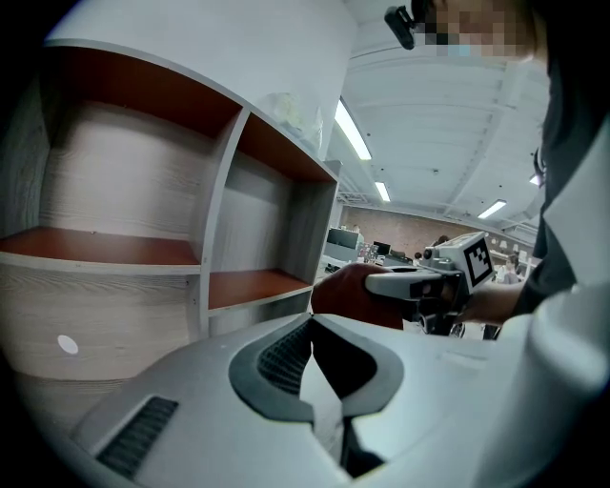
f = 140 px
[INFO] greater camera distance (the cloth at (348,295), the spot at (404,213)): the spot at (404,213)
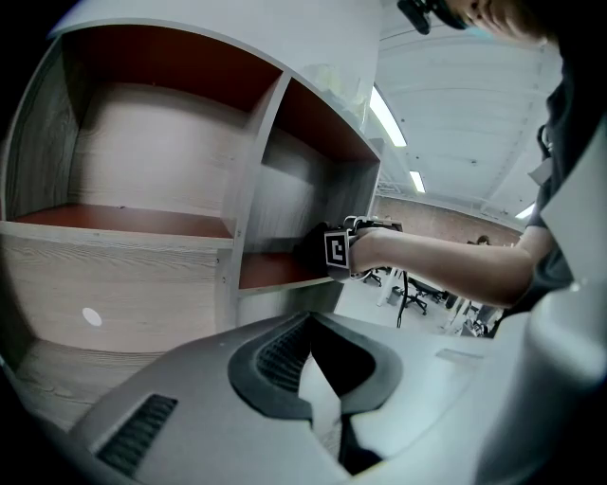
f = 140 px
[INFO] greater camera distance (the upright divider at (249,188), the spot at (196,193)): the spot at (196,193)
